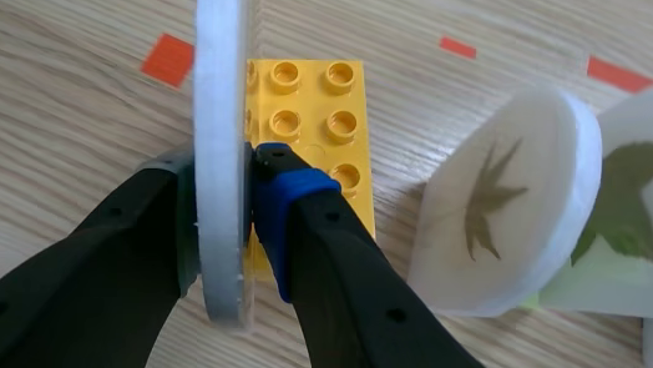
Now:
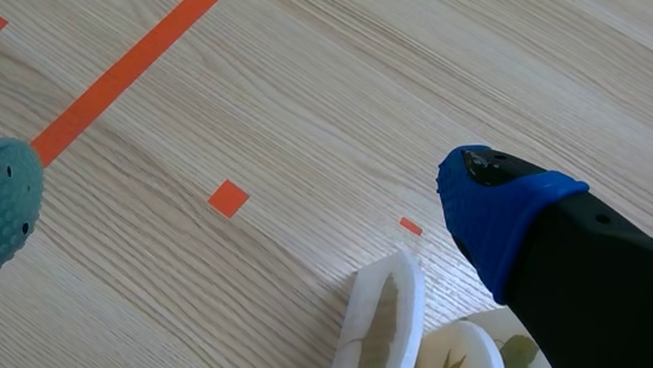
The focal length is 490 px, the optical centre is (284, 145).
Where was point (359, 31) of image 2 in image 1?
out of view
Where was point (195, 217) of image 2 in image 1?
[124, 97]
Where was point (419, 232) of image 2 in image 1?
[472, 54]
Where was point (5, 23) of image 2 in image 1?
out of view
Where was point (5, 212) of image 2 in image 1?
on the gripper
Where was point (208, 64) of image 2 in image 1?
out of view
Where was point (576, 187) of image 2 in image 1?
on the gripper
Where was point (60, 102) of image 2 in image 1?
out of view
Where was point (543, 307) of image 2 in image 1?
on the gripper
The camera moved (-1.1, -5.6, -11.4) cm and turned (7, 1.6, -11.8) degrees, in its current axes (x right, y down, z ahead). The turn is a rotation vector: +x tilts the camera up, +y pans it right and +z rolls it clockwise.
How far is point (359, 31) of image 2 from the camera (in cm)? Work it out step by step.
Match in image 1: out of view, so can't triangulate
Depth by eye ≈ 39.4 cm
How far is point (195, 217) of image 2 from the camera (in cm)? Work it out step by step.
Match in image 1: (124, 97)
Lens distortion: small
Corrected for the turn = (124, 97) rotated by (-7, -1.6, 11.8) degrees = (117, 123)
Disparity in y = 123 - 217 = -94 px
Pixels from centre = 123 - 145 = -22 px
Depth = (focal length · move down - pixels from centre · move ahead) / disparity = (490 · (-5.6) - (-22) · (-11.4)) / (-94) = (-2744 - 250.8) / (-94) = -2994.8 / (-94) = 31.9 cm
